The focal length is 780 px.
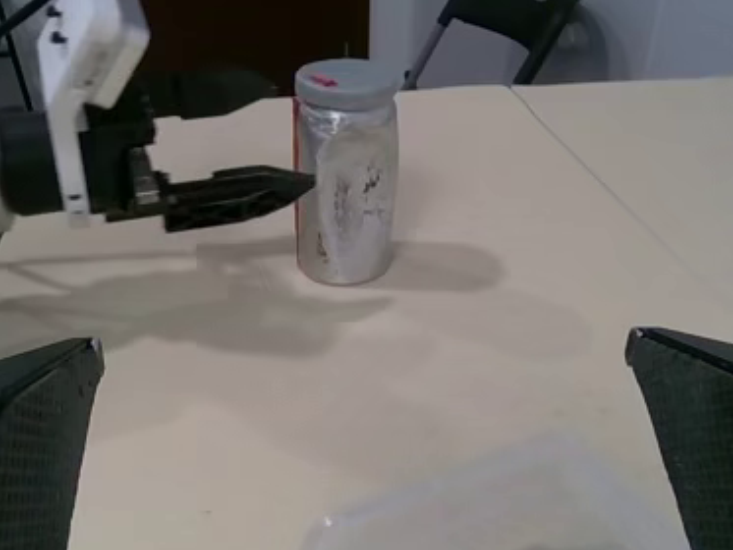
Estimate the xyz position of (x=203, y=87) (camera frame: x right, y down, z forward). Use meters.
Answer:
(-0.076, -0.088, 0.359)

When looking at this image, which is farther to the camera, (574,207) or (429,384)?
(574,207)

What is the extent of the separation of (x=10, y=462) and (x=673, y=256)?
453mm

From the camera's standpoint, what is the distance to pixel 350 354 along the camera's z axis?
0.384 m

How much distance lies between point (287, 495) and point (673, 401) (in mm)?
230

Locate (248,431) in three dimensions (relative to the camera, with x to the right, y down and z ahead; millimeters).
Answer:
(-52, 68, 335)

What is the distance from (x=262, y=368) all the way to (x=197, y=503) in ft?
0.289

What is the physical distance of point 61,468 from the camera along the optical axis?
0.274 feet

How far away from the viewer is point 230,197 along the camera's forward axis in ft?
1.206

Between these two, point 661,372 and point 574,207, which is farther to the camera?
point 574,207

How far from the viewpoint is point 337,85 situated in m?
0.364

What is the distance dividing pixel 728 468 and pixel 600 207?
45.6 centimetres

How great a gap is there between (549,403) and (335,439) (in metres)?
0.097

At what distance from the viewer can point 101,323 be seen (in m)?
0.399

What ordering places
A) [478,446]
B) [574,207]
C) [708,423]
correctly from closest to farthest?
[708,423]
[478,446]
[574,207]

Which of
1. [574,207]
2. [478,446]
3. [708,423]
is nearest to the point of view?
[708,423]

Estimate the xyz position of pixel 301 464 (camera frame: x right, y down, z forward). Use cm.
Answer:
(-2.7, 7.8, 31.9)

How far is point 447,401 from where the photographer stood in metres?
0.354

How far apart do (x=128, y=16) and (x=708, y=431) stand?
0.264 metres

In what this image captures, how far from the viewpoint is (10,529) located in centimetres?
7.0

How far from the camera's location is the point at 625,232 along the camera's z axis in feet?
1.614

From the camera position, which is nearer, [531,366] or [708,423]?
[708,423]

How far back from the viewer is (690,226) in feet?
1.649
